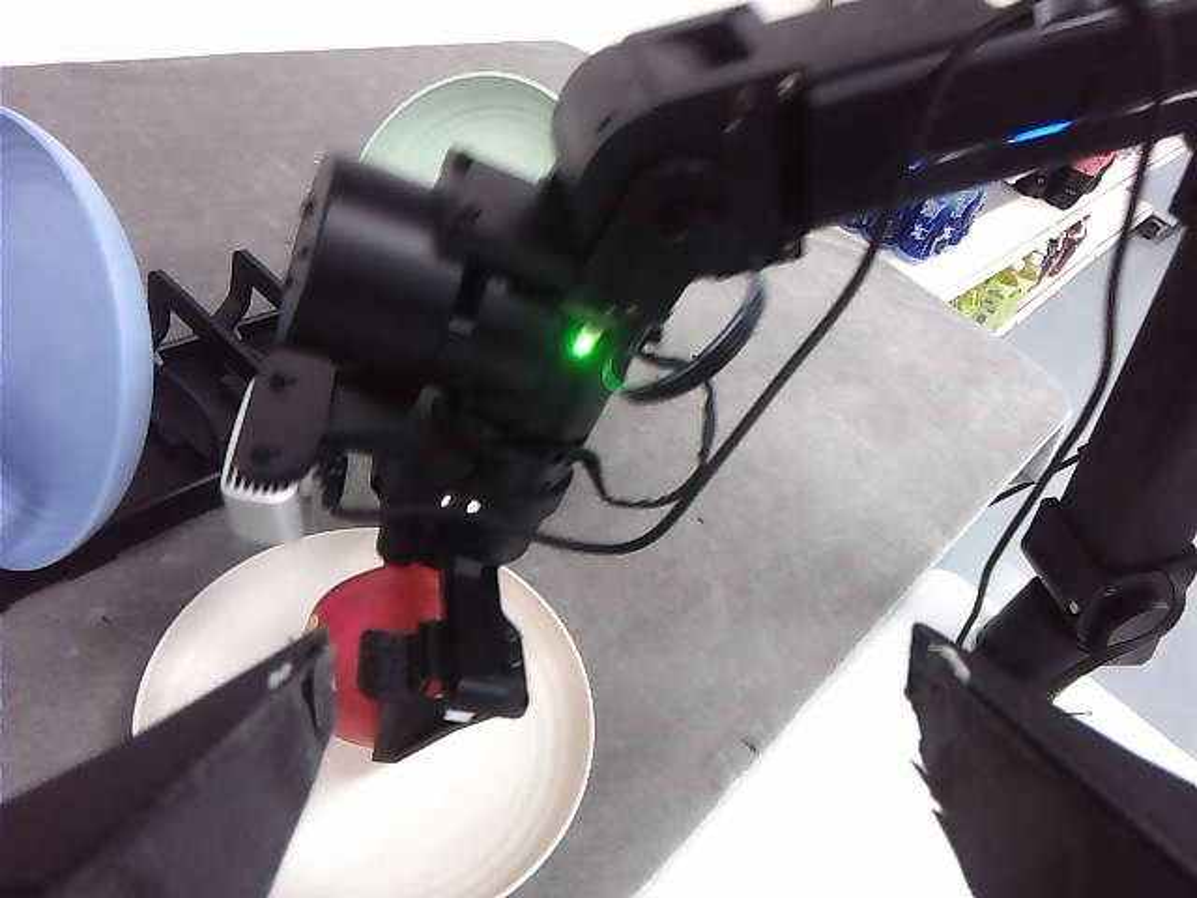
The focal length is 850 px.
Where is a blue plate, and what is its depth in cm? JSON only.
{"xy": [77, 354], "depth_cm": 37.1}
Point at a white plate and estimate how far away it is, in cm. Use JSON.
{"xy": [455, 822], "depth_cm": 38.7}
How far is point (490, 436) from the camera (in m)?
0.274
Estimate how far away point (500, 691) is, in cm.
30.9
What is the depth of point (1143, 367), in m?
0.420
